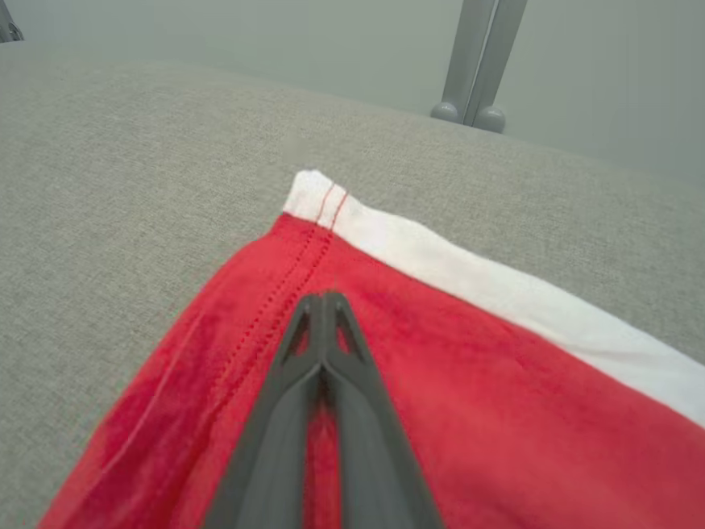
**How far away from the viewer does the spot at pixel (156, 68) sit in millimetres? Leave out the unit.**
340

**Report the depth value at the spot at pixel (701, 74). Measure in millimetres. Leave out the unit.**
480

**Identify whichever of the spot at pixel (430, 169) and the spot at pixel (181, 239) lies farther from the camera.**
spot at pixel (430, 169)

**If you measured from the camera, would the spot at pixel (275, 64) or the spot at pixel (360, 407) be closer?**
spot at pixel (360, 407)

